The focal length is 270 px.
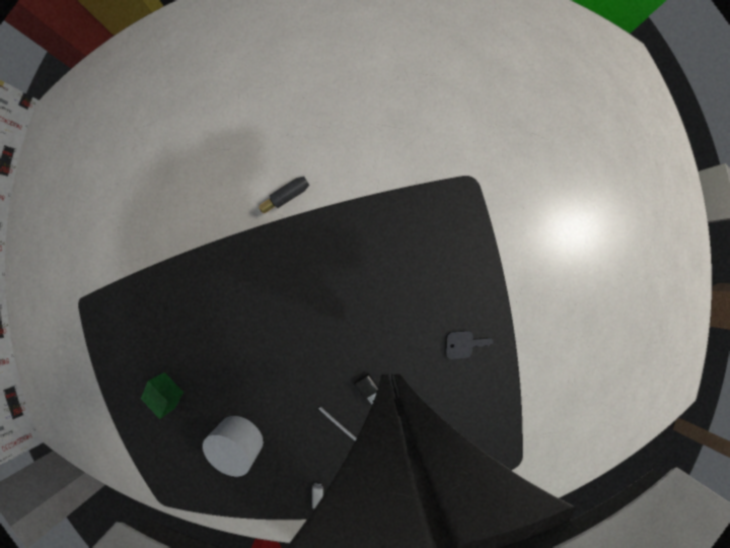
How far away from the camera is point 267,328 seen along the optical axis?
0.778 feet

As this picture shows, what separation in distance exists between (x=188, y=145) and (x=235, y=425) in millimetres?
298

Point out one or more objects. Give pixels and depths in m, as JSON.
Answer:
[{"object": "cube", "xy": [161, 395], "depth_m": 0.206}, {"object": "cylinder", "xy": [233, 446], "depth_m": 0.196}, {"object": "hex key", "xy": [337, 423], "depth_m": 0.235}, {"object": "USB stick", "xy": [366, 387], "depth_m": 0.230}, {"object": "plug", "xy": [285, 194], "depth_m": 0.223}]

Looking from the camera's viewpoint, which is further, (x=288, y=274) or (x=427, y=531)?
(x=288, y=274)

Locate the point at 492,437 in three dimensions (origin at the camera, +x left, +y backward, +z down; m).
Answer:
(-0.138, -0.239, 0.178)

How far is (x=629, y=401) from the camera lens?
24.2 centimetres

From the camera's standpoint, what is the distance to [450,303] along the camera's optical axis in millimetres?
239

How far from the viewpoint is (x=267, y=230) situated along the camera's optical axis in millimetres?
237

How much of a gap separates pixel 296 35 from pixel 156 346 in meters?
0.399

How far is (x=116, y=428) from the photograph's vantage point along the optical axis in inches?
9.26

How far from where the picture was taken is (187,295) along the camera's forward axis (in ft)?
0.776

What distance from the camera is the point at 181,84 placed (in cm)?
23.6

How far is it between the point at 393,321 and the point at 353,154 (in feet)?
0.512

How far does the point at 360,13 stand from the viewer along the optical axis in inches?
9.38

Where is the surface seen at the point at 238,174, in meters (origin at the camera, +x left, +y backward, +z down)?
(0.124, -0.237, -0.098)

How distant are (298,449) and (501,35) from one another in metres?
0.566

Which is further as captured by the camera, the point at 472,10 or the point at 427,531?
the point at 472,10
